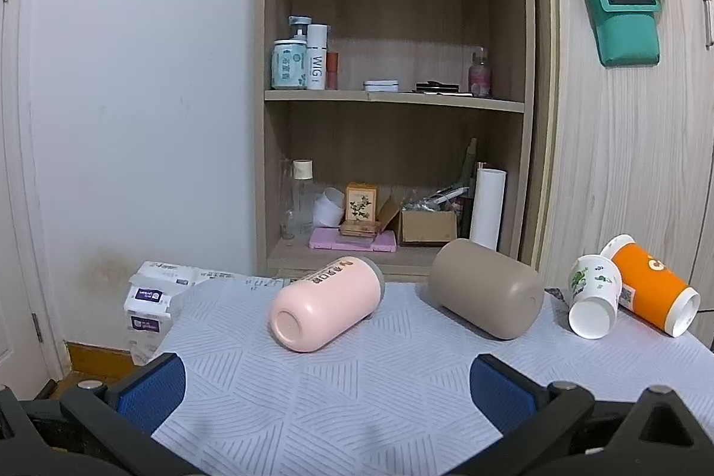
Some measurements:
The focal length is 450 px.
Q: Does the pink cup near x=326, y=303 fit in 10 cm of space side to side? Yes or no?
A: Yes
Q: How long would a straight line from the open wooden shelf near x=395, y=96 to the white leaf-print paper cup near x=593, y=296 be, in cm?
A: About 48.1 cm
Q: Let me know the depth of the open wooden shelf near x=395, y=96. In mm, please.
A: About 724 mm
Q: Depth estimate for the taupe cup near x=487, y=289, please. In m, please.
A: About 0.398 m
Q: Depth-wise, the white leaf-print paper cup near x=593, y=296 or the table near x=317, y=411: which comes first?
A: The table
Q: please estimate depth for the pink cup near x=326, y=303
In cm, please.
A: About 37.4 cm
